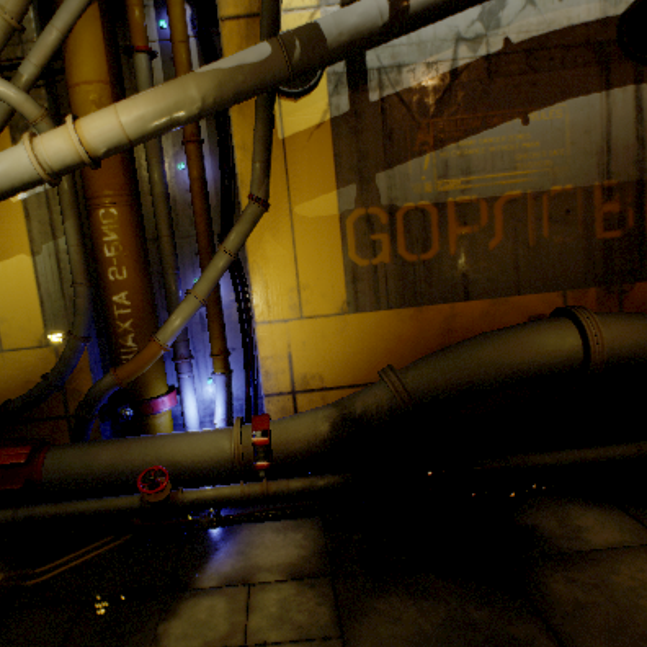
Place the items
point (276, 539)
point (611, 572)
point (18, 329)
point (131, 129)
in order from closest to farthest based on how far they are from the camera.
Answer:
point (611, 572) < point (276, 539) < point (131, 129) < point (18, 329)

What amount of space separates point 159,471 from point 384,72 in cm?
590

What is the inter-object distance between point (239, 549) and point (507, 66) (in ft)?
22.5

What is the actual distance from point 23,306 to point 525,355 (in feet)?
21.8

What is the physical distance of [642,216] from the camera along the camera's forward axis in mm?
7673

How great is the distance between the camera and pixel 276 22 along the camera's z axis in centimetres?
645

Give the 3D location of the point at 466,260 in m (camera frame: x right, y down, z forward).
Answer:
(1.95, -0.88, 7.52)

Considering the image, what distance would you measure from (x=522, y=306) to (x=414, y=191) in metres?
2.23

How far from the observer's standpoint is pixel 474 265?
24.7ft

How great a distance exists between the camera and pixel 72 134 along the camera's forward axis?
557cm

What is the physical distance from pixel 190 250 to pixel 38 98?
9.22 feet

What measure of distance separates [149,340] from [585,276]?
6080 mm

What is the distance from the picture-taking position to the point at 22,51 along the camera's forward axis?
657 cm

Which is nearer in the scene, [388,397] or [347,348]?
[388,397]

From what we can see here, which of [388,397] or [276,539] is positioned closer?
[276,539]

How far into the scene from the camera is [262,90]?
5958 millimetres

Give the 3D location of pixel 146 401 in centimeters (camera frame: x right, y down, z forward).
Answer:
(-247, 107, 700)

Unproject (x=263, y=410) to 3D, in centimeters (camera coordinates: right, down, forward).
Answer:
(-95, 135, 800)

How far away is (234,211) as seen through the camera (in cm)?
753

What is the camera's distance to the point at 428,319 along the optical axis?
7584 millimetres

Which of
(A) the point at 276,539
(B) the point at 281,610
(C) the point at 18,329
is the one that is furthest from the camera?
(C) the point at 18,329

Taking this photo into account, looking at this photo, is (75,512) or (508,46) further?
(508,46)

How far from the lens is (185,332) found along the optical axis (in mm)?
7361
